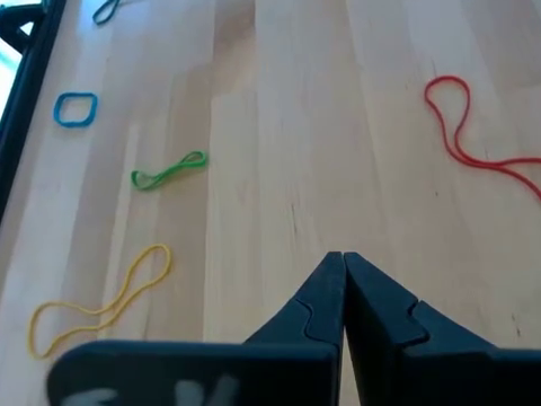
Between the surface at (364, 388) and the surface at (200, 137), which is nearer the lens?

the surface at (364, 388)

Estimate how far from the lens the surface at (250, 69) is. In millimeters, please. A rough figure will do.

354 millimeters

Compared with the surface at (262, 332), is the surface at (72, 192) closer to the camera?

no

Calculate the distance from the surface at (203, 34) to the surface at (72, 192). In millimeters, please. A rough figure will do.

213 millimeters

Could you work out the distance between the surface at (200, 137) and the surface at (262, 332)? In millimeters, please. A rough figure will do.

297 millimeters

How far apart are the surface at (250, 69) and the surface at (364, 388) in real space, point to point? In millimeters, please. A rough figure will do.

325 millimeters

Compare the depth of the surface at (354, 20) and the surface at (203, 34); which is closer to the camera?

the surface at (354, 20)

